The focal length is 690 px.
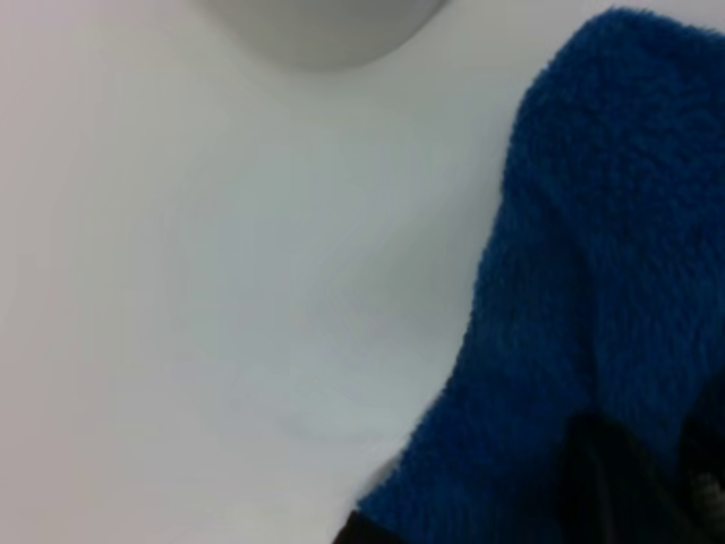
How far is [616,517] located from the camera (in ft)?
0.30

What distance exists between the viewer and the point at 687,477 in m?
0.11

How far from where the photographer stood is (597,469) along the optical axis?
0.10 meters

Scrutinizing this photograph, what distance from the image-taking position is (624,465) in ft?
0.34

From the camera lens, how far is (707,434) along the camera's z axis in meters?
0.12

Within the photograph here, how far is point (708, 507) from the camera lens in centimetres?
10.8

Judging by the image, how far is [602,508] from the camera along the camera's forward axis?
95 mm
